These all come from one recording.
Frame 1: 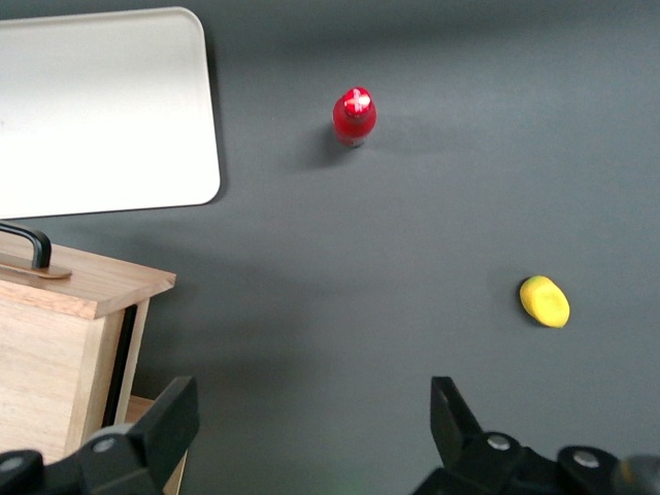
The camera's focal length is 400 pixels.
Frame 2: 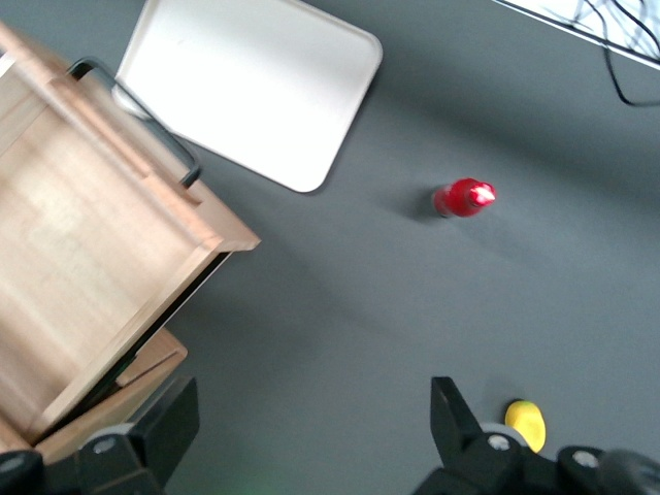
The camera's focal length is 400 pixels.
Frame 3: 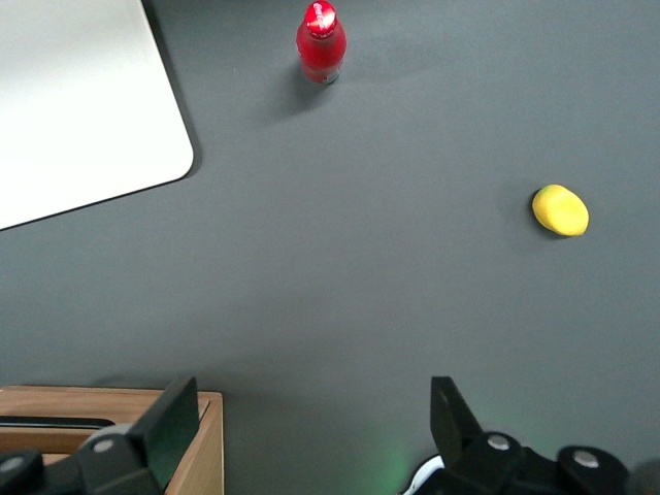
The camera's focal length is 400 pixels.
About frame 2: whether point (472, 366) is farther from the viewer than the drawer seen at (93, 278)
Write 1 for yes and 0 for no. 1
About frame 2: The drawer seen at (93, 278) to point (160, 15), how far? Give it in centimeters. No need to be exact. Around 46 centimeters.
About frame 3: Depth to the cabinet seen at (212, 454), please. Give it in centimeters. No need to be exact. Around 58 centimeters.
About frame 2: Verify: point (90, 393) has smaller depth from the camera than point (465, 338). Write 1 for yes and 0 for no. 1
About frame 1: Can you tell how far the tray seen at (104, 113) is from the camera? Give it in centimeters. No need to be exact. 58 centimeters, roughly.
